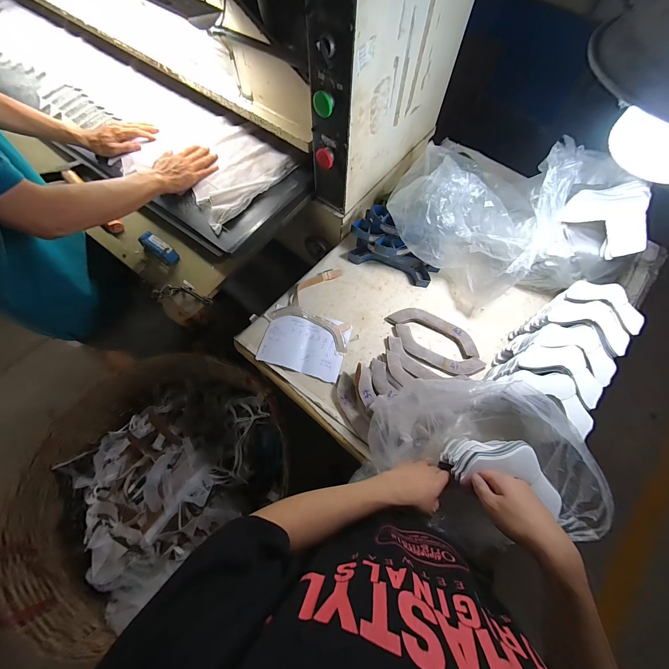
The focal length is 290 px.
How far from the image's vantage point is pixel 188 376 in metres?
1.127

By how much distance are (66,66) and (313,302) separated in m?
1.101

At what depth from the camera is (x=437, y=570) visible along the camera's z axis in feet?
1.064

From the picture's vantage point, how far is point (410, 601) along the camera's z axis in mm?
255

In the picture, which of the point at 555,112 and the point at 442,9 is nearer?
the point at 442,9

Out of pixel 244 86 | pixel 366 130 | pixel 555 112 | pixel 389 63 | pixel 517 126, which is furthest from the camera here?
pixel 517 126

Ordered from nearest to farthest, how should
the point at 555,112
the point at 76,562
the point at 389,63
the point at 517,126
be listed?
the point at 389,63, the point at 76,562, the point at 555,112, the point at 517,126

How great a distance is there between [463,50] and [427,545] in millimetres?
2241

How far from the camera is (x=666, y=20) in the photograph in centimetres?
27.5

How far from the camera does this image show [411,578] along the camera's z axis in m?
0.289

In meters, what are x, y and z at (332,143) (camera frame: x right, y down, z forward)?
(-0.004, -0.400, 0.610)

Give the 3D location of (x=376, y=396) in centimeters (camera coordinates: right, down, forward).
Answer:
(9.1, 13.5, 63.5)

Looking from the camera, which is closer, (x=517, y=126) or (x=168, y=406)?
(x=168, y=406)

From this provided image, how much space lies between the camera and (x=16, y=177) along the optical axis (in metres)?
0.443

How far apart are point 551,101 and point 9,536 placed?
2.561 m

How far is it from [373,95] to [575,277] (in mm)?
609

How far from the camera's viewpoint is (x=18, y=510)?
2.628ft

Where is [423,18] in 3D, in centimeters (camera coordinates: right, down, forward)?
(16.9, -59.6, 54.9)

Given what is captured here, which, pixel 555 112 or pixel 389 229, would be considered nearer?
pixel 389 229

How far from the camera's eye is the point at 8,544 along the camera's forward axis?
30.04 inches

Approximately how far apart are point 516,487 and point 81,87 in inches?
57.50

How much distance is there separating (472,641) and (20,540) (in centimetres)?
115.6

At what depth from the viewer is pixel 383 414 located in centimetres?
56.8
